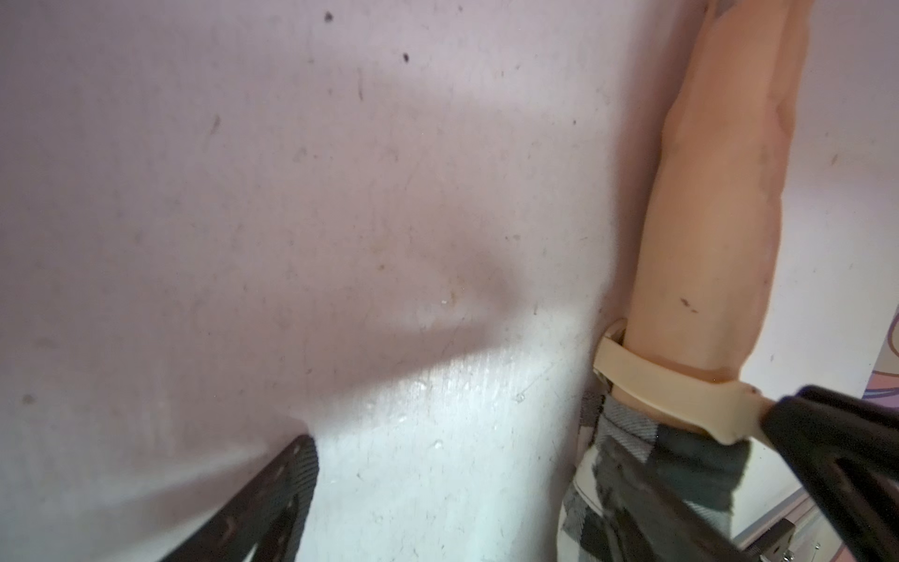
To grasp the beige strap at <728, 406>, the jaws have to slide right.
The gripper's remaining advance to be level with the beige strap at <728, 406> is 2 centimetres.
